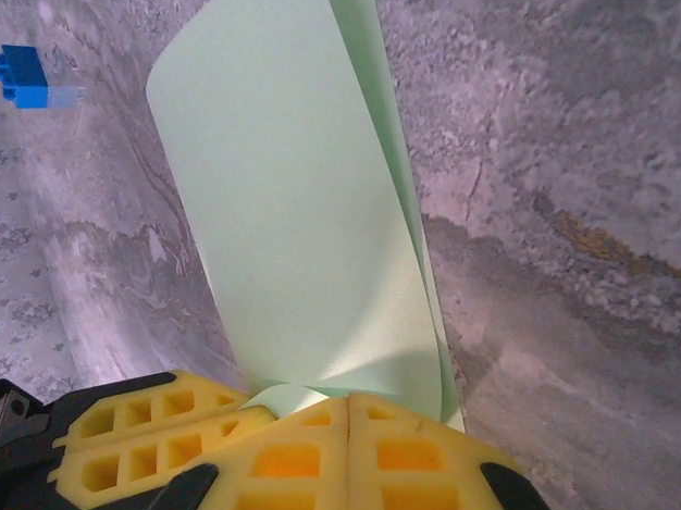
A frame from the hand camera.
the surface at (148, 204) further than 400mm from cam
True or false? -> false
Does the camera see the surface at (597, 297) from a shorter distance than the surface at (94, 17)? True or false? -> true
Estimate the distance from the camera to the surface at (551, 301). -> 67mm
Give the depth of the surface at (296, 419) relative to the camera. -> 80mm
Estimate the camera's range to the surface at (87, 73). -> 226mm
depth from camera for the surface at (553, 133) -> 61mm
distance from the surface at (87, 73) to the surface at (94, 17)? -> 38mm
